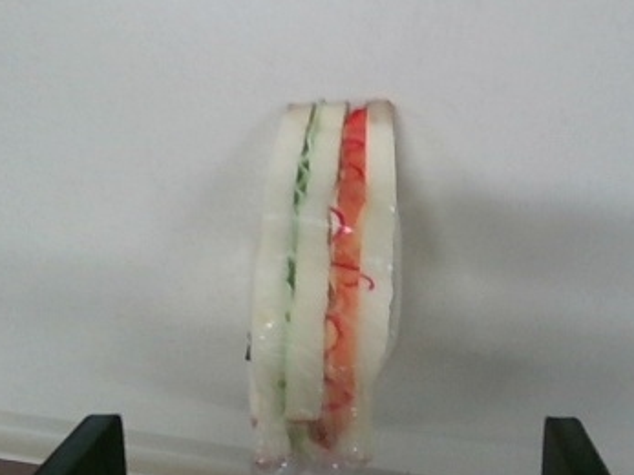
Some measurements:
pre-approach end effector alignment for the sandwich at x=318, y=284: 1.4 centimeters to the left, 0.5 centimeters up
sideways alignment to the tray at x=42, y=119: 14.0 centimeters to the left
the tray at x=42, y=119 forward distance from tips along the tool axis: 16.0 centimeters
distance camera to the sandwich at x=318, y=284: 26.1 centimeters
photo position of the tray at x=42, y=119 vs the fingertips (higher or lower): higher
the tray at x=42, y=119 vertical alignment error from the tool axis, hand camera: 6.2 centimeters up
